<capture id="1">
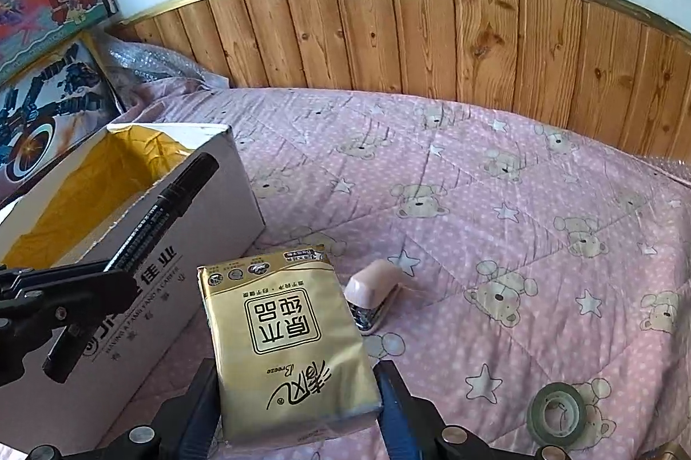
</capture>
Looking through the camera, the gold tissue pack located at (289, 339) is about 4.6 inches away.
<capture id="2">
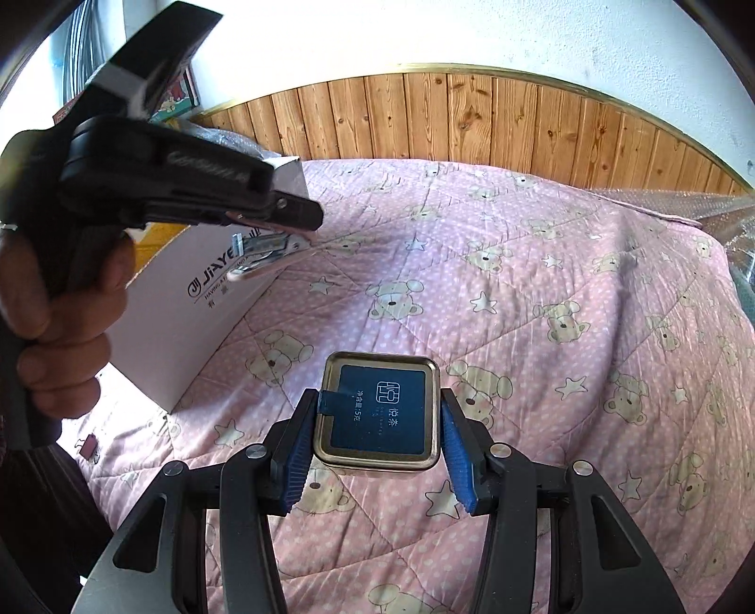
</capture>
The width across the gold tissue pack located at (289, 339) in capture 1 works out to 2.0 inches.
